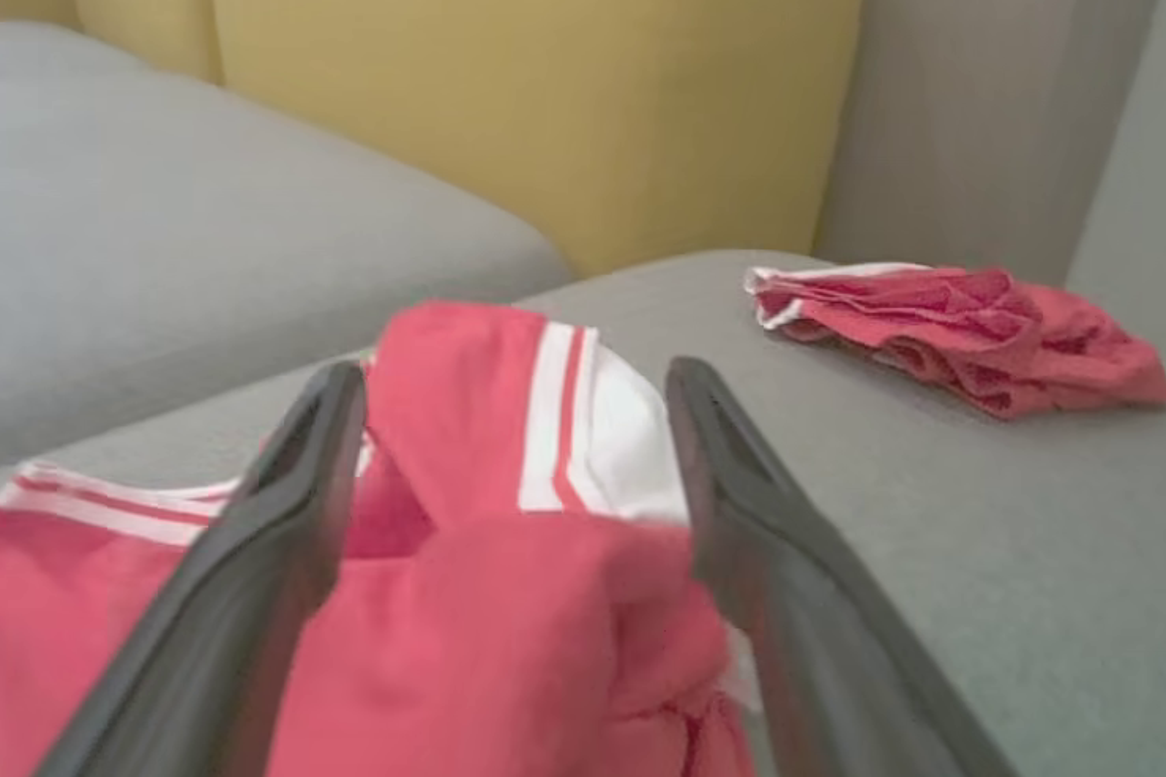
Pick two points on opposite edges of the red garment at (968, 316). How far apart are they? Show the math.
True span ≈ 5.9 cm
Edges: (945, 388), (984, 271)
Apparent span = sqrt((984 - 945)^2 + (388 - 271)^2) = 123 px
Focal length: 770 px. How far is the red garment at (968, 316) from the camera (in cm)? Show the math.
Depth = focal length * true span / apparent span = 770 * 5.9 / 123 = 36.9 cm
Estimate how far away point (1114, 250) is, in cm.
88.5
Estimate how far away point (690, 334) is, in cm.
43.4
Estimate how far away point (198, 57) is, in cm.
155.7
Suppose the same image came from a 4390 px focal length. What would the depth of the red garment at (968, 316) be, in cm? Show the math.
Depth = focal length * true span / apparent span = 4390 * 5.9 / 123 = 210.6 cm
